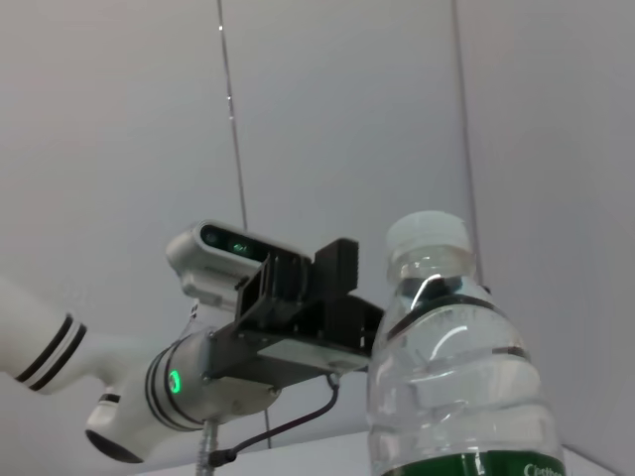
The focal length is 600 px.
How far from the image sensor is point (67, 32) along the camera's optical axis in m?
0.76

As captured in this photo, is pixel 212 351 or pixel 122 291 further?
pixel 122 291

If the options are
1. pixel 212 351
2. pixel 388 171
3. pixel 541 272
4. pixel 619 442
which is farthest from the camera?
pixel 388 171

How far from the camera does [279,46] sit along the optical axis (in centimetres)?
81.8

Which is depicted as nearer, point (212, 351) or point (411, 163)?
point (212, 351)

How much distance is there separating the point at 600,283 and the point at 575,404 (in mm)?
166

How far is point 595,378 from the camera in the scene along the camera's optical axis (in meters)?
0.68

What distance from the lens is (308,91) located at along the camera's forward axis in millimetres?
830

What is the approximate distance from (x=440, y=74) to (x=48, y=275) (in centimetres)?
60.0

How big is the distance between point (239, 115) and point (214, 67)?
69 mm

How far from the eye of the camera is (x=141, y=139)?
0.78 metres

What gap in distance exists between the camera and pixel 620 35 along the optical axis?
22.60 inches

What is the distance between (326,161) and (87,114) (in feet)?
1.03

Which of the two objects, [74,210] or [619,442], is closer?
[619,442]

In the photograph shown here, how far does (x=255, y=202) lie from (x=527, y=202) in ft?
1.16

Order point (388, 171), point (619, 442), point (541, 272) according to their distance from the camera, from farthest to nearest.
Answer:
point (388, 171)
point (541, 272)
point (619, 442)

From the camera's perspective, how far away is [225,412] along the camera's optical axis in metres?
0.37

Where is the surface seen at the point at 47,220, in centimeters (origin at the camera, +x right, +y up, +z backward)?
(-34.7, 2.3, -75.9)

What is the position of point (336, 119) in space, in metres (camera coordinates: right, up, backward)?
(0.018, 0.168, -0.841)

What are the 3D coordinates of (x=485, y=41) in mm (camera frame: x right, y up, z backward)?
(217, 266, -813)

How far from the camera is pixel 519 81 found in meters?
0.75

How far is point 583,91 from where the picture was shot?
0.63 metres

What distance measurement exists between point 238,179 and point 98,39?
0.25m
